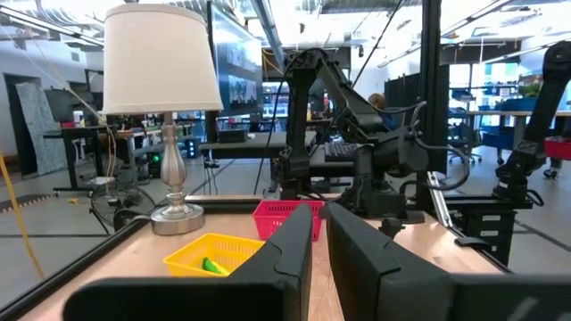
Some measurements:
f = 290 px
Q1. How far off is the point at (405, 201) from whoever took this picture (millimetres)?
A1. 462 mm.

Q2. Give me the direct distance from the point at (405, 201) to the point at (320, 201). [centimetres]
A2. 25.0 cm.

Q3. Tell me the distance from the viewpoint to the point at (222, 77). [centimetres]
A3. 119.1 cm.

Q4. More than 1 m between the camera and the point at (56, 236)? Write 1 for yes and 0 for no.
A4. 1

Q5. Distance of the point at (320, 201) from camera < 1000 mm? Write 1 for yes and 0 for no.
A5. 1

